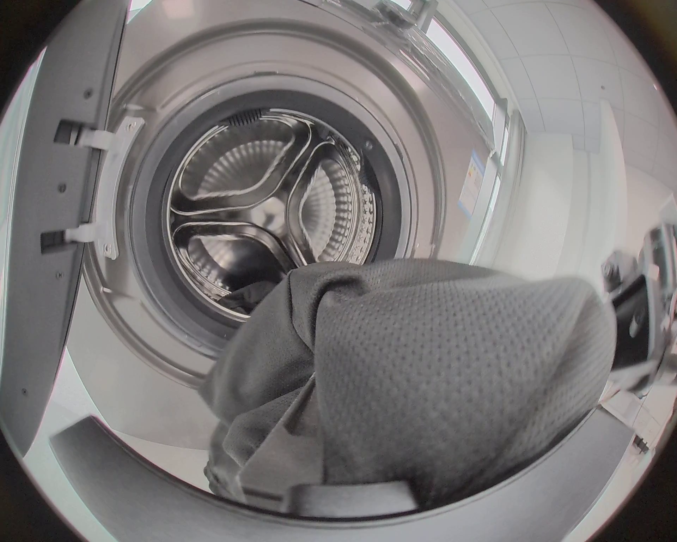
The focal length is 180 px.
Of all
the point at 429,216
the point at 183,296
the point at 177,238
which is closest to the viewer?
the point at 183,296

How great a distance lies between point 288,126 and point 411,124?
32.6 centimetres

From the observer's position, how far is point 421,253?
269mm

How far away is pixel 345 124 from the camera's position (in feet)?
0.581

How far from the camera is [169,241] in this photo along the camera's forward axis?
18.2 centimetres

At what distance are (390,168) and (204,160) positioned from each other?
16.36 inches

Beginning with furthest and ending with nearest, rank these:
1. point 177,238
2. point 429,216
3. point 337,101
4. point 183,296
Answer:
point 177,238
point 429,216
point 183,296
point 337,101

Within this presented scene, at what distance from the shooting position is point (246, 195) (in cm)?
37.5

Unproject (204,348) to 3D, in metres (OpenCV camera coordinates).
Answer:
(-0.154, 0.090, 0.172)

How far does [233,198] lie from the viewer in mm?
369

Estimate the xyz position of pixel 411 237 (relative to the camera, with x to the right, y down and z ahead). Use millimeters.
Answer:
(103, -46, 245)

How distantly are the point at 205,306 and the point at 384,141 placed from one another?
30.1 centimetres

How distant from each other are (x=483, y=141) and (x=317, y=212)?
414 mm

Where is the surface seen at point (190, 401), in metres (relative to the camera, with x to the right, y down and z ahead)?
(-0.209, 0.186, 0.179)

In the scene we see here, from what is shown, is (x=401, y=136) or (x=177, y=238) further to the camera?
(x=177, y=238)

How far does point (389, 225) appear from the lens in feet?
0.816

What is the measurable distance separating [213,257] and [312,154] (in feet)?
1.186

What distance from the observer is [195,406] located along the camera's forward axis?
184mm

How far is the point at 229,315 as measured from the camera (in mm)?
235

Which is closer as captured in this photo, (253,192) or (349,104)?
(349,104)

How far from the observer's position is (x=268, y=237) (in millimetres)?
429

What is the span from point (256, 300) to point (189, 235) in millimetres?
239

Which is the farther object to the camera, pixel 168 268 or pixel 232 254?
pixel 232 254
